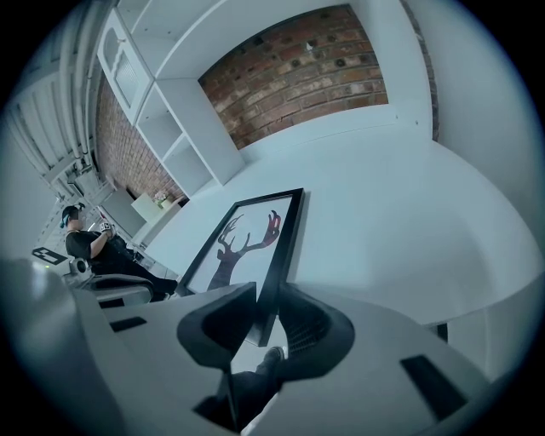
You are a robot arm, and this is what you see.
additional distance pixel (174, 248) beyond pixel (278, 265): 17.4cm
additional distance pixel (265, 162) beyond pixel (232, 198): 13.8cm
additional distance pixel (323, 146) beyond pixel (229, 302): 28.0cm
